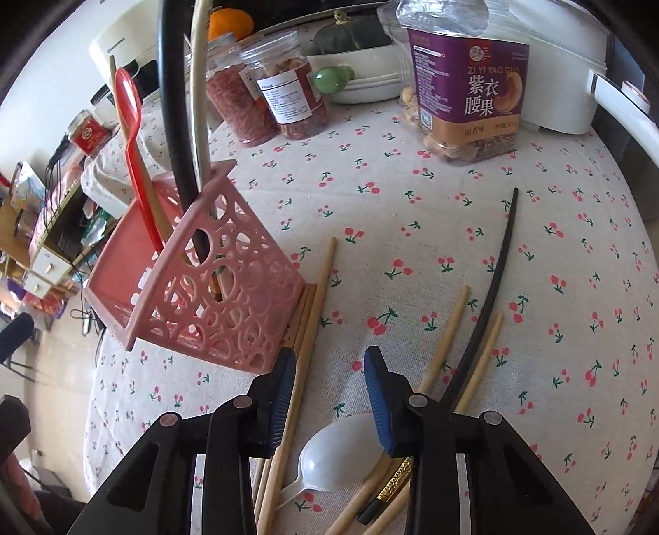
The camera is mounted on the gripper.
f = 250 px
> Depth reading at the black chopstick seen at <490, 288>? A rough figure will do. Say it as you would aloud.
One hundred twenty-eight millimetres
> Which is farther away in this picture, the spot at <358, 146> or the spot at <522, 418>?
The spot at <358, 146>
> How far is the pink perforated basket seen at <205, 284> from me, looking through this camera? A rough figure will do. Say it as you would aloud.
Eighty-eight millimetres
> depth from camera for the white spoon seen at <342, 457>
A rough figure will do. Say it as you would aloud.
One hundred six millimetres
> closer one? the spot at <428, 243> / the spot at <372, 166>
The spot at <428, 243>
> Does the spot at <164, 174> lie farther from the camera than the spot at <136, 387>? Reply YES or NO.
NO
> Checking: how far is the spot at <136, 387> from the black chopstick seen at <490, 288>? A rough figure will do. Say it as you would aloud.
Two hundred ninety-three millimetres
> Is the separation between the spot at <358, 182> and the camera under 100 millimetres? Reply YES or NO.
NO
